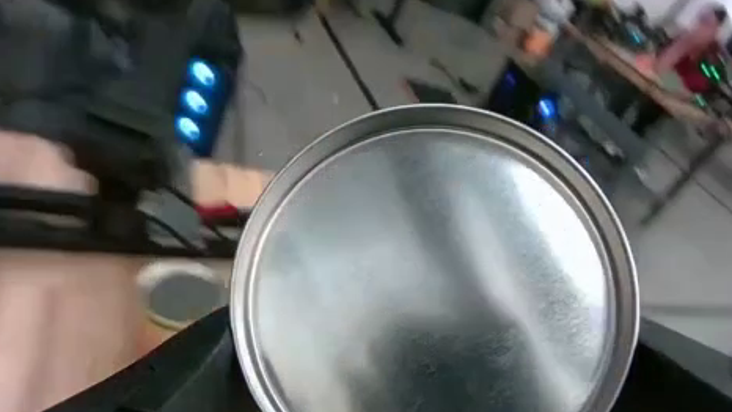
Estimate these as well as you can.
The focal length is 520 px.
- how far the can at (435, 290) from gripper fingers
- ~17mm
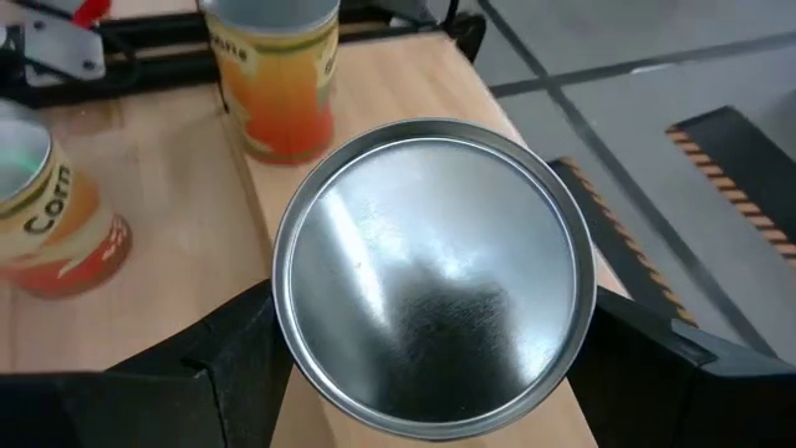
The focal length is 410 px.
- how far the can at (271, 36) from gripper fingers
- ~143mm
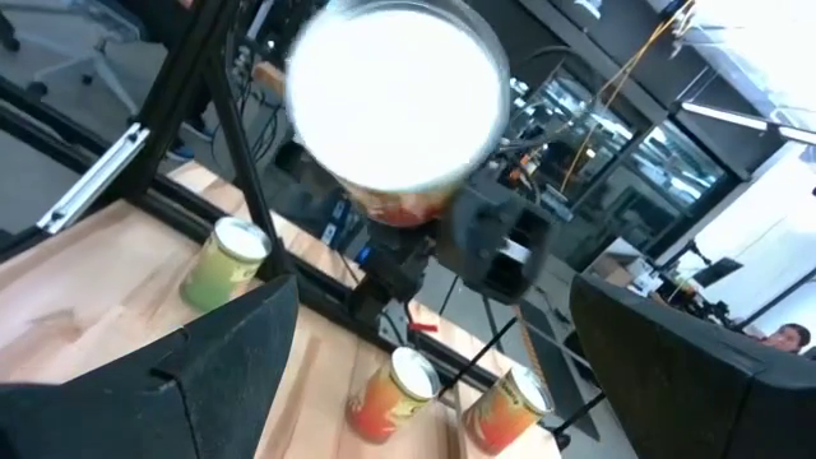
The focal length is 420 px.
- how far the orange can at (514, 406) from gripper fingers
- ~449mm
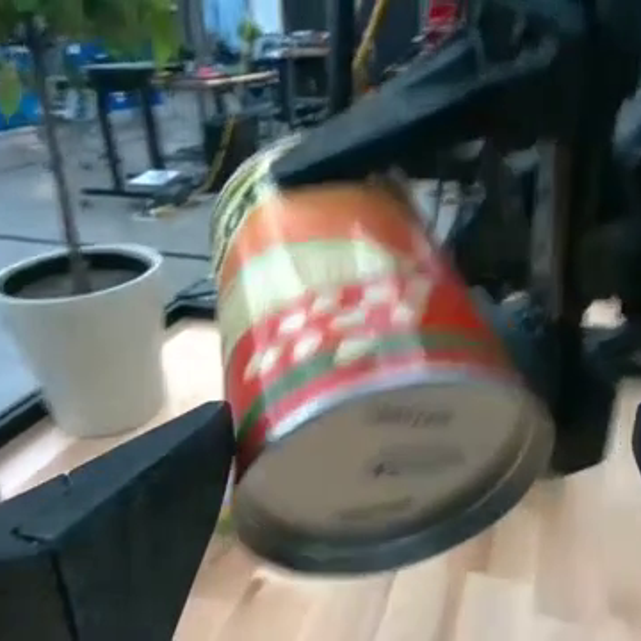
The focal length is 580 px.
- how far the can at (392, 421) from gripper fingers
- ~10mm
